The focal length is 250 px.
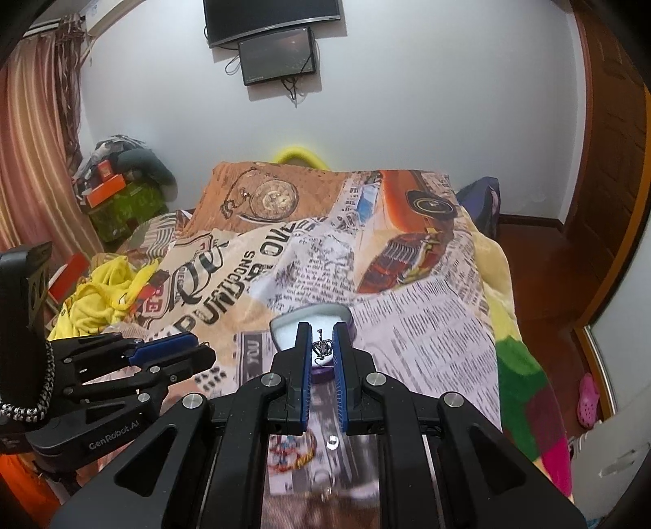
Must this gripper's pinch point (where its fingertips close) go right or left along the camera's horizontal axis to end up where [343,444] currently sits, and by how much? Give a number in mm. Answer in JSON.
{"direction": "right", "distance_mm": 22}

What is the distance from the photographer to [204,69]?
102.3cm

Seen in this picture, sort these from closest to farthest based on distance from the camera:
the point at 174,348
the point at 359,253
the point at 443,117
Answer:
the point at 174,348, the point at 359,253, the point at 443,117

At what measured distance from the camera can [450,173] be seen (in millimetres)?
1306

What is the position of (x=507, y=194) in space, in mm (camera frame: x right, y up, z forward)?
(1304, 512, 1304)

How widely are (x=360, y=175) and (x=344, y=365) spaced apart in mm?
839

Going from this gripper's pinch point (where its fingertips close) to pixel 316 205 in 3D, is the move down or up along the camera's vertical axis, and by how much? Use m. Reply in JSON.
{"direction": "up", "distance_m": 0.199}

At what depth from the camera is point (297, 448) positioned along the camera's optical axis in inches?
7.45

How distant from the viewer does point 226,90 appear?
1120mm

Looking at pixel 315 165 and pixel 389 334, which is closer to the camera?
pixel 389 334

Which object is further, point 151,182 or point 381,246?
point 151,182

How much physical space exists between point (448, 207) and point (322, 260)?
1.360 ft

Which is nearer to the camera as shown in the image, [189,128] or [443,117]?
[443,117]

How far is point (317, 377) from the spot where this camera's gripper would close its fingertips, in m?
0.14

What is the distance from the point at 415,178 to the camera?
69.2 cm

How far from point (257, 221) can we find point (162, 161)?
1.41m

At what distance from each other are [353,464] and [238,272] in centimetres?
33.8

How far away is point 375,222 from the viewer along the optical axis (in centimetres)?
57.7

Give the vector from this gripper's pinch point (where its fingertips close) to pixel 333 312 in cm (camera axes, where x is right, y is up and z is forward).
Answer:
(1.8, -1.7, 18.1)

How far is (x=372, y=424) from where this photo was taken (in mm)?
67

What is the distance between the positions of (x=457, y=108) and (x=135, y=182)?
2026 mm

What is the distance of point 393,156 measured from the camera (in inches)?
51.34

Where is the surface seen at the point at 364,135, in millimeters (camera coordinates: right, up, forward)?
(260, 748, 1247)

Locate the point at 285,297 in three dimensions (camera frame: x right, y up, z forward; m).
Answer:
(-0.048, -0.042, 0.367)

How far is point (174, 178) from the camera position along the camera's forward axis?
1.51 metres

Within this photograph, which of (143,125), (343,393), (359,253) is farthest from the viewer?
(143,125)

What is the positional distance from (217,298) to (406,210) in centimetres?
50.5
